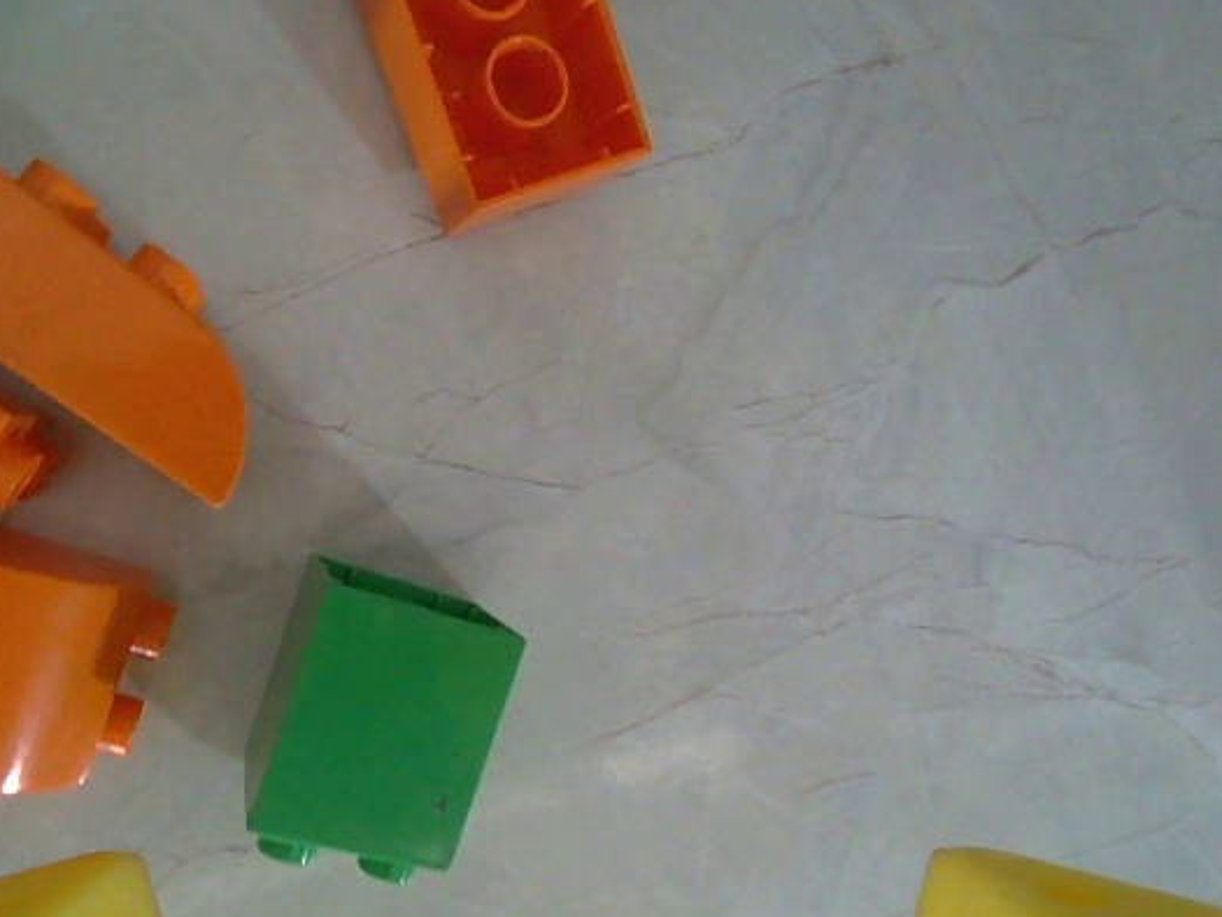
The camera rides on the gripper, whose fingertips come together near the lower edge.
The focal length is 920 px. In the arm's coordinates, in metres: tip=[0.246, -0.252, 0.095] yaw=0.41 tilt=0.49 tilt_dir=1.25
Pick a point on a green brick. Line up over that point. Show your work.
Green brick: at (380, 720)
Where the gripper would land: (429, 762)
Gap right in the image ≈ -0.008 m
Gap up in the image ≈ 0.008 m
Image right, in the arm's axes = (cos(yaw), sin(yaw)) = (cos(0.41), sin(0.41)) = (0.917, 0.399)
Image up, in the arm's axes = (-sin(yaw), cos(yaw)) = (-0.399, 0.917)
Move = gap right * image right + gap up * image up = -0.008 * (0.917, 0.399) + 0.008 * (-0.399, 0.917) = (-0.011, 0.004) m
Target = tip + move = (0.246, -0.252) + (-0.011, 0.004) = (0.235, -0.248) m
Length of the move = sqrt((-0.011)^2 + 0.004^2) = 0.012 m
Lined up before the move (within 0.02 m)? 0.012 < 0.02, so yes
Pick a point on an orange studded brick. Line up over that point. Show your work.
Orange studded brick: at (508, 87)
Where the gripper would land: (429, 762)
Gap right in the image ≈ 0.017 m
Gap up in the image ≈ 0.104 m
Image right, in the arm's axes = (cos(yaw), sin(yaw)) = (cos(0.41), sin(0.41)) = (0.917, 0.399)
Image up, in the arm's axes = (-sin(yaw), cos(yaw)) = (-0.399, 0.917)
Move = gap right * image right + gap up * image up = 0.017 * (0.917, 0.399) + 0.104 * (-0.399, 0.917) = (-0.026, 0.102) m
Target = tip + move = (0.246, -0.252) + (-0.026, 0.102) = (0.220, -0.150) m
Length of the move = sqrt((-0.026)^2 + 0.102^2) = 0.105 m
Lined up before the move (within 0.02 m)? 0.105 >= 0.02, so no
